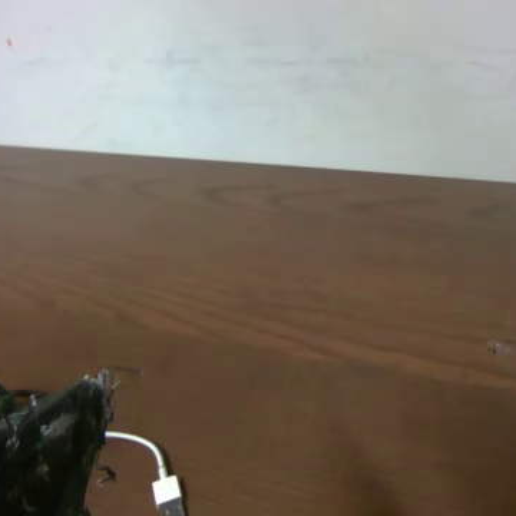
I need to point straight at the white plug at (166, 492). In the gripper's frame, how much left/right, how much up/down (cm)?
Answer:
8.6 cm to the left, 15.3 cm down
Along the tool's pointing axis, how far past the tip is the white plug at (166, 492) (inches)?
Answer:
4.2 in
